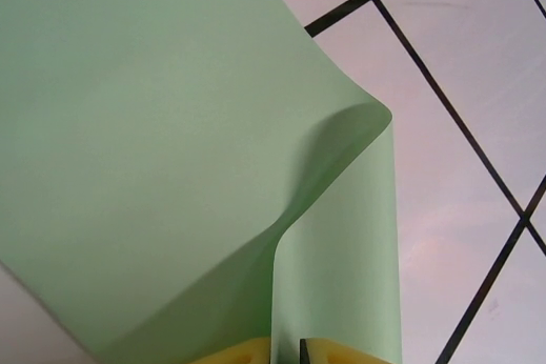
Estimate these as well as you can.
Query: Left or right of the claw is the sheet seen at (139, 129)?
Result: Should be left.
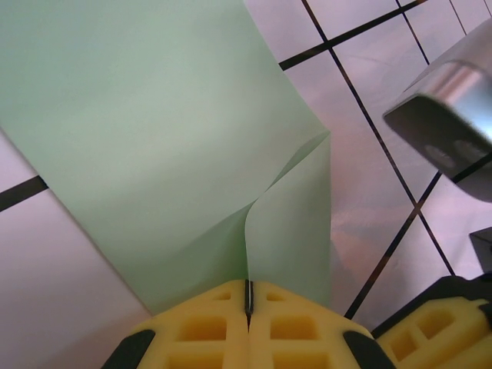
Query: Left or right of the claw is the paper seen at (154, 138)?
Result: Should be left.
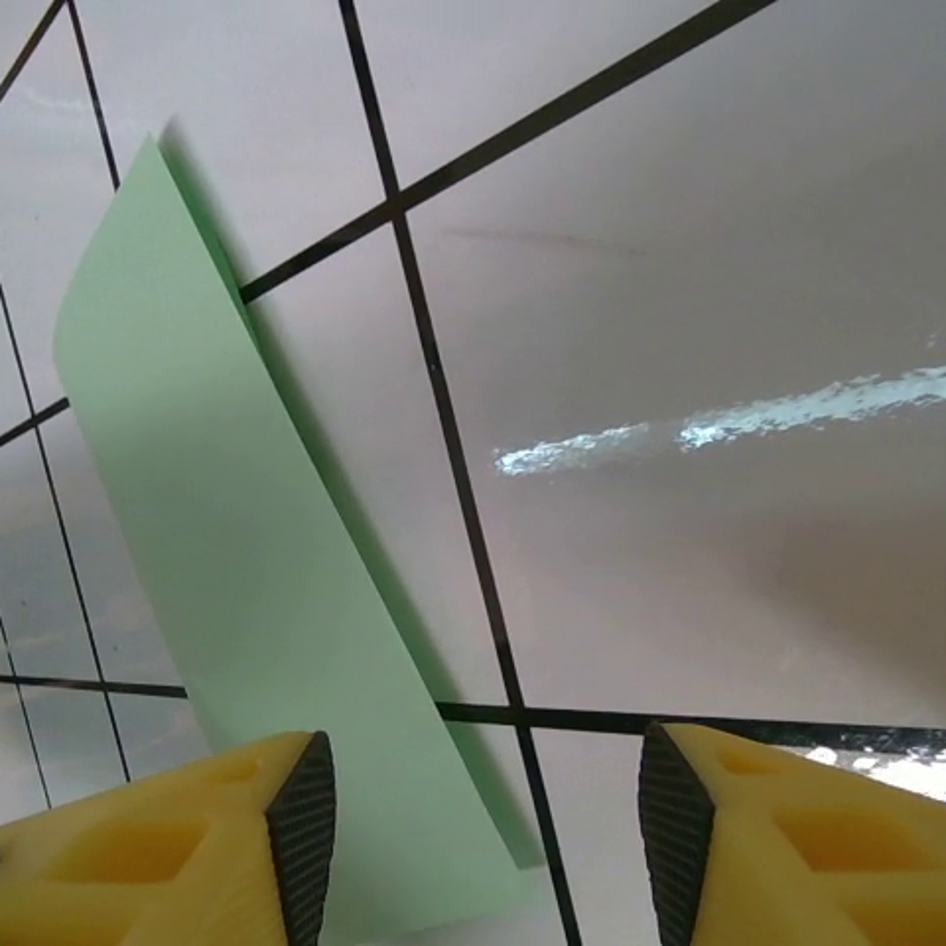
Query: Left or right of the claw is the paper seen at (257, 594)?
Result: Should be left.
